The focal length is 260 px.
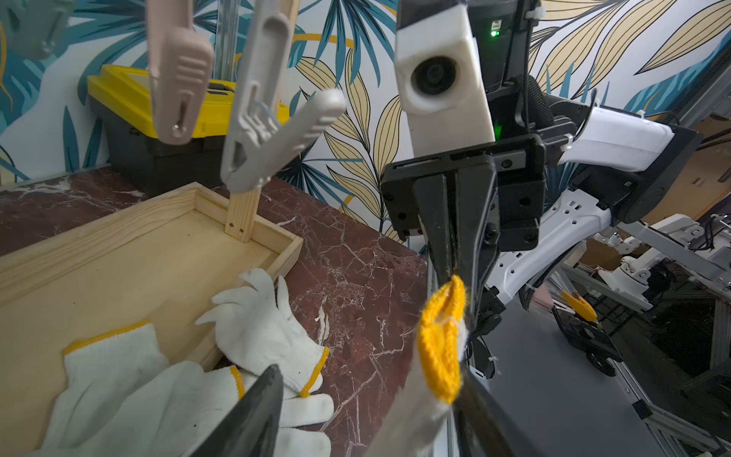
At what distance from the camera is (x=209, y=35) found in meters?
0.64

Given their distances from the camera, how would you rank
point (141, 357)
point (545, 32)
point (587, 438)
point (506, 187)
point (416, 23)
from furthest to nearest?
point (545, 32) > point (587, 438) > point (141, 357) > point (506, 187) > point (416, 23)

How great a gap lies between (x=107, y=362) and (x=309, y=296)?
0.851 feet

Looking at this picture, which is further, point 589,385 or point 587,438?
point 589,385

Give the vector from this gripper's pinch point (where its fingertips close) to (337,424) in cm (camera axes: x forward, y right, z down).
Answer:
(22.9, -3.5, 18.4)

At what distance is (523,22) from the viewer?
0.607 ft

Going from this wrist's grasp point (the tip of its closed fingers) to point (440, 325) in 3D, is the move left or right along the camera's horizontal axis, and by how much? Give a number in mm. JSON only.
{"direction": "right", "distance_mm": 26}

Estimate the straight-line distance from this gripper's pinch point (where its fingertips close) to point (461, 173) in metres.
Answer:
0.11

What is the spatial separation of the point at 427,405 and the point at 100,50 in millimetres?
721

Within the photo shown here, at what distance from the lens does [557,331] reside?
69.0 cm

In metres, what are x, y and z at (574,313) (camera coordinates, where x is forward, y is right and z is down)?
(0.791, 0.650, 0.249)

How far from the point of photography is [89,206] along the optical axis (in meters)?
0.42

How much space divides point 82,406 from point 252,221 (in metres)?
0.29

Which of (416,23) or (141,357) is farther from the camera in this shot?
(141,357)

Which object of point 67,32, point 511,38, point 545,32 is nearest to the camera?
point 511,38

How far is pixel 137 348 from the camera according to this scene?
0.944 feet

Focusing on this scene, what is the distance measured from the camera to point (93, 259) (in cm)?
35.2

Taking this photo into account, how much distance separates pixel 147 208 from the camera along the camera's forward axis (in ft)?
1.33

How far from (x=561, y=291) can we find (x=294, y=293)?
907mm

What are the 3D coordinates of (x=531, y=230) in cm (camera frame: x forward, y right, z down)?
(16.7, 10.9, 0.2)

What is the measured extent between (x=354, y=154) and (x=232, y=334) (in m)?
0.54

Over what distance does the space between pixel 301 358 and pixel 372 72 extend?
605 mm

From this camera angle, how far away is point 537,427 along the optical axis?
0.44 m

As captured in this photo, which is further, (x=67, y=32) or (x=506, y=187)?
(x=67, y=32)

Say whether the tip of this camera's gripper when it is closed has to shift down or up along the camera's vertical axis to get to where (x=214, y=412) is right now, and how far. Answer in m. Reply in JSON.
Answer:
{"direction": "down", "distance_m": 0.126}

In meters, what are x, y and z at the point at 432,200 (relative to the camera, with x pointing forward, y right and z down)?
(0.149, 0.039, -0.015)

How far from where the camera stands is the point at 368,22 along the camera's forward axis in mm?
590
